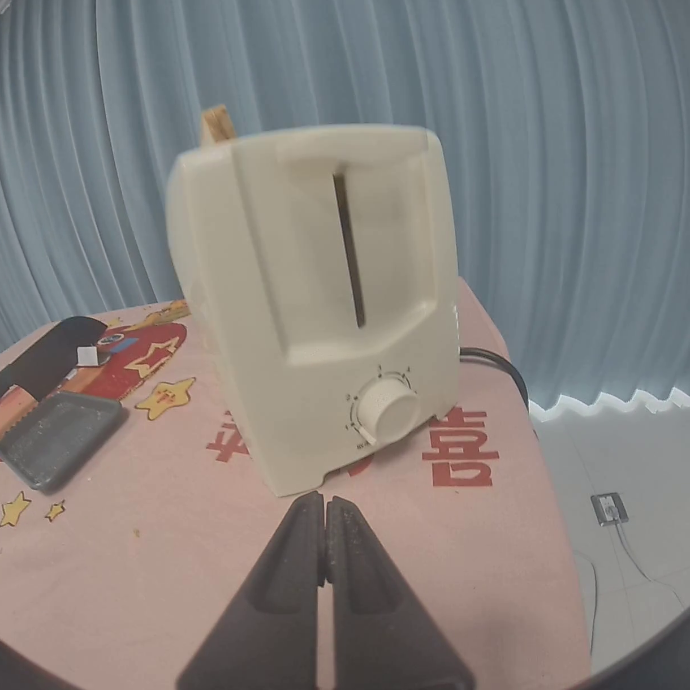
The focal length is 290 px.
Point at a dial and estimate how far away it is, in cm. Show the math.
Position in the image: (384, 409)
Endpoints: (358, 428), (414, 391)
Span in the image = sqrt((414 - 358)^2 + (428 - 391)^2) = 67 px
Physical span ≈ 3.1 cm
Distance = focal length * physical span / span in the image = 290 * 3.1 / 67 = 13.4 cm
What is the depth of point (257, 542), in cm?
12.5
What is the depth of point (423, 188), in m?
0.112
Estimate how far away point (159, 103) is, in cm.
76.2
